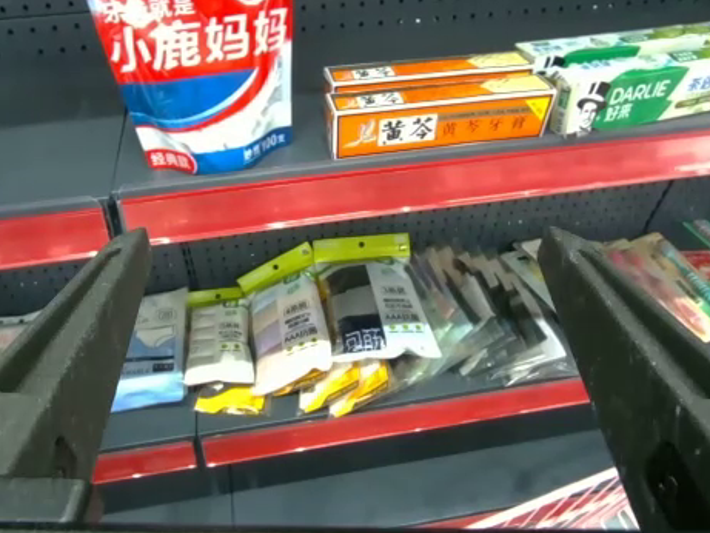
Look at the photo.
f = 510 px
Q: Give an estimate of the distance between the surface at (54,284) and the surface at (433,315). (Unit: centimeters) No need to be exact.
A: approx. 59 cm
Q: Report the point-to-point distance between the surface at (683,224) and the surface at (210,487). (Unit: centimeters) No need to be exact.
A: approx. 110 cm
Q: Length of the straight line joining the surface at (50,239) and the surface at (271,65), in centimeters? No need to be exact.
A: approx. 22 cm
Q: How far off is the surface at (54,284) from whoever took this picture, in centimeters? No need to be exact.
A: approx. 75 cm
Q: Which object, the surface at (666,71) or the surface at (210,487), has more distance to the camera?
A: the surface at (210,487)
